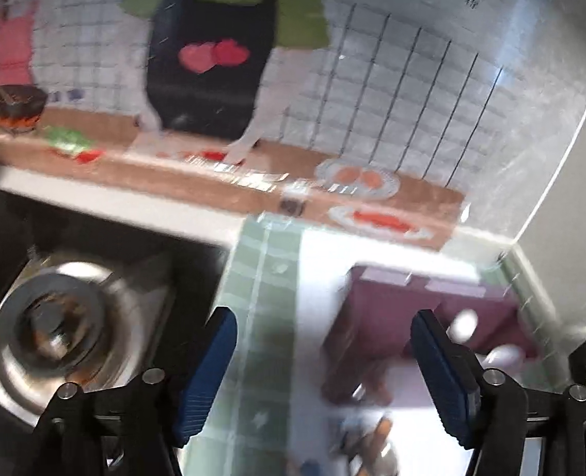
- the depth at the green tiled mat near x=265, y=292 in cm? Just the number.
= 35.6
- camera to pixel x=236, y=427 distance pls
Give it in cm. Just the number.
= 23.2
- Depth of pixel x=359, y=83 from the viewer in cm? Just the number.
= 34.2
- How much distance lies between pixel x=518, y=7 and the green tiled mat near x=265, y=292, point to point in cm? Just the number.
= 48.0
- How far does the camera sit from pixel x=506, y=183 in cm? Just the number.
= 40.2
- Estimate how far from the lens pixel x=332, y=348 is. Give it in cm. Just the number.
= 28.0
